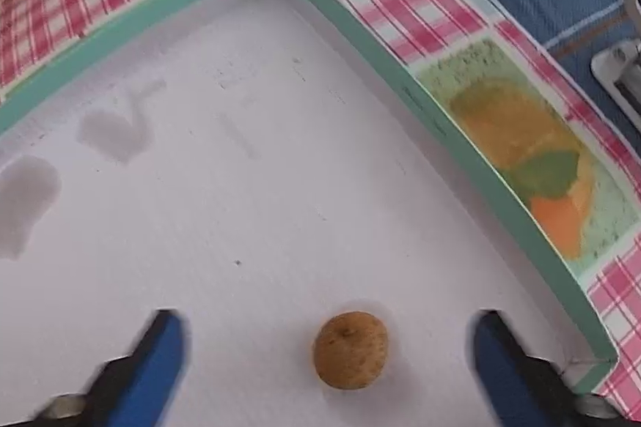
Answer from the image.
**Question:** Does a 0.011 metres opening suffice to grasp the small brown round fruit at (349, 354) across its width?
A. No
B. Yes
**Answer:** A

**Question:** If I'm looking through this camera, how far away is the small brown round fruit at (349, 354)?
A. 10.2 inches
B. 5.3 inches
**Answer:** B

